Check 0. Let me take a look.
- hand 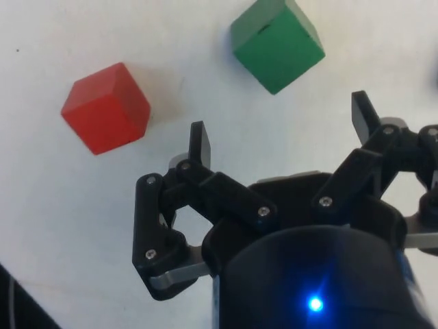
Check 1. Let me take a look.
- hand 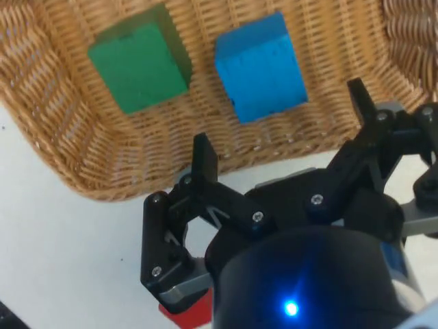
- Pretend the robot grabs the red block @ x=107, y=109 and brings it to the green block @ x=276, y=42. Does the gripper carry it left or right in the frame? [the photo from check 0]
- right
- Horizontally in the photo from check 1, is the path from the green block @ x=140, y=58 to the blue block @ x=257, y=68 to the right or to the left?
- right
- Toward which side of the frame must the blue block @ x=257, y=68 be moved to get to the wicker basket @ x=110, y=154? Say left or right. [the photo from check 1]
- left
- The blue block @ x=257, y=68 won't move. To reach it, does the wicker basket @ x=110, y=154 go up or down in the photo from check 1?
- up
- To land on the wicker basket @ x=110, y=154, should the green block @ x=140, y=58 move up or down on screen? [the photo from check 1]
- down
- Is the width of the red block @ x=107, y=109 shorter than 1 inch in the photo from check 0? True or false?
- false
